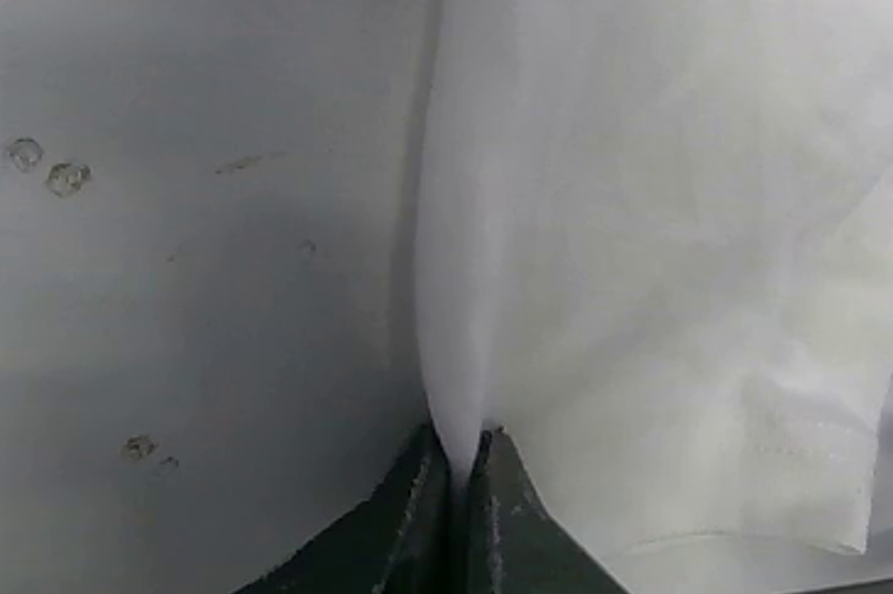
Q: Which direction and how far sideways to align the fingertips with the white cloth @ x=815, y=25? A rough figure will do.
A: right: 5cm
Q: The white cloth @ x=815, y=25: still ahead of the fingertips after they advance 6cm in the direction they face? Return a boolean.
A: false
